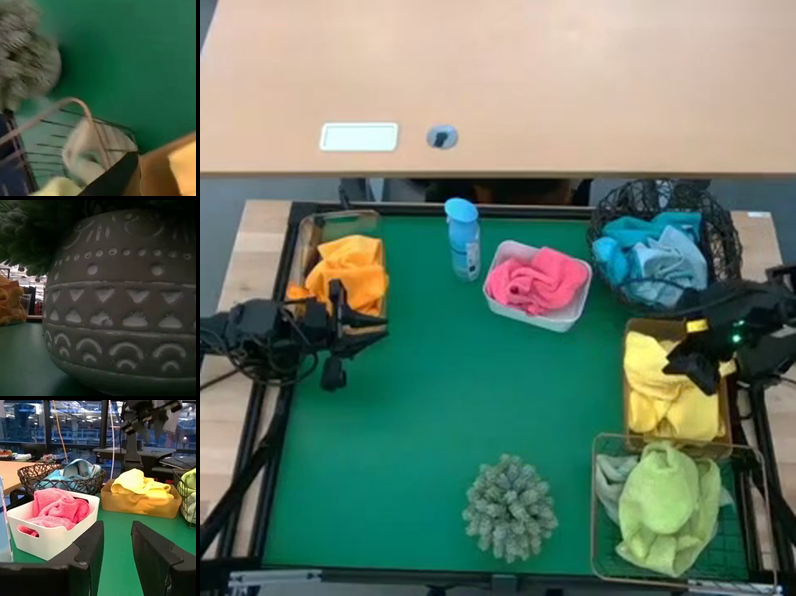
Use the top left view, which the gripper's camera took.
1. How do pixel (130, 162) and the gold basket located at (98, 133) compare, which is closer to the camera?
Pixel (130, 162), by the look of it.
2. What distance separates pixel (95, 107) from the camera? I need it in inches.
The camera is 16.1 in from pixel (95, 107).
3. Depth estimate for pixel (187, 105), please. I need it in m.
0.326 m.
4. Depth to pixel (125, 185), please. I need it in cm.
Maybe 7.3 cm.
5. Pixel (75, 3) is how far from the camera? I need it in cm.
The depth is 44.6 cm.
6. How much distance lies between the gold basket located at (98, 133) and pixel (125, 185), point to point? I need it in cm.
Estimated: 23.5 cm.
